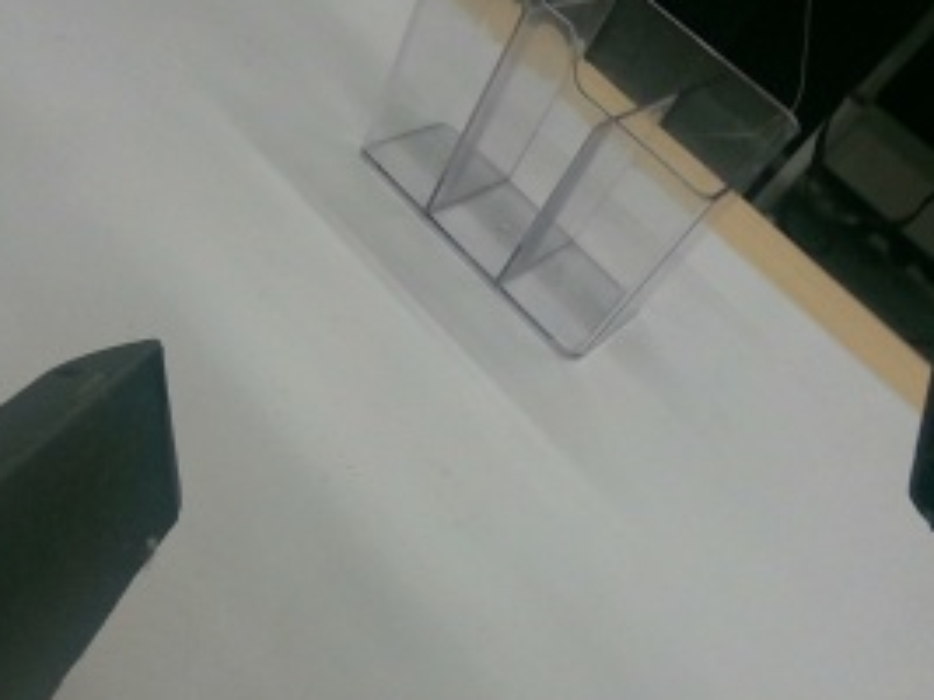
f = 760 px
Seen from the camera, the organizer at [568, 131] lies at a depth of 252 mm.
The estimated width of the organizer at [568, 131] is 126 mm.
